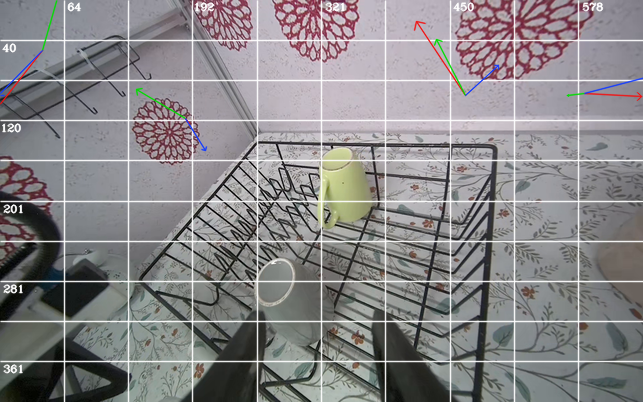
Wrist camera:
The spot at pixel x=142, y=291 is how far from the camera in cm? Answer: 51.0 centimeters
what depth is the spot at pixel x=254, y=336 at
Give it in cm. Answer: 8.0 centimeters
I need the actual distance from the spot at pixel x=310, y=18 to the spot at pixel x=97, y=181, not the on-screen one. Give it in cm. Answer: 61.6 centimeters
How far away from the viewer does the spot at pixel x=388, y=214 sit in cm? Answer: 41.8 centimeters
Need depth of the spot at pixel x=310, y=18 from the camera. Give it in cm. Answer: 50.6 centimeters
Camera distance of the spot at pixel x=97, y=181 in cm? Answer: 54.0 centimeters
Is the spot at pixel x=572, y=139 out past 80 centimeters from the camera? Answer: No
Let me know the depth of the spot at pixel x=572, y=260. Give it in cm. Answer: 28.2 centimeters
